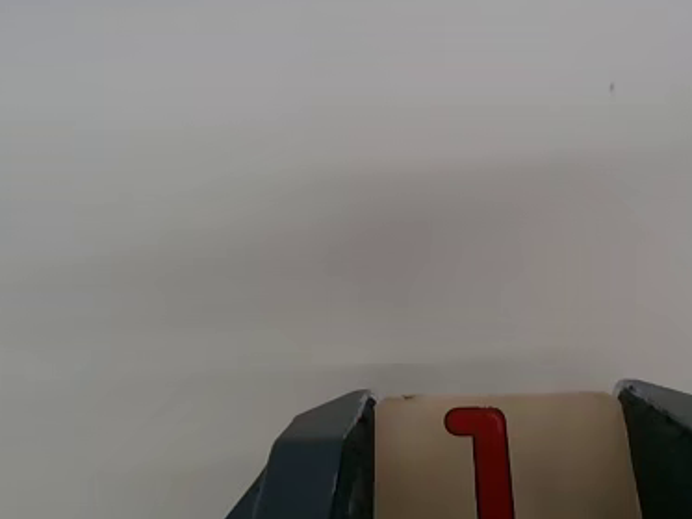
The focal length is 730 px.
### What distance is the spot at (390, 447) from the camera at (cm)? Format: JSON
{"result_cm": 9.6}

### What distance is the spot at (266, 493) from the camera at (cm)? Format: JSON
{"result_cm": 6.9}

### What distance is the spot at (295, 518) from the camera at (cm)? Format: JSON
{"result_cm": 6.5}

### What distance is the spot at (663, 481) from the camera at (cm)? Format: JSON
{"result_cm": 7.9}

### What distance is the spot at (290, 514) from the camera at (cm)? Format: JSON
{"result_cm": 6.6}

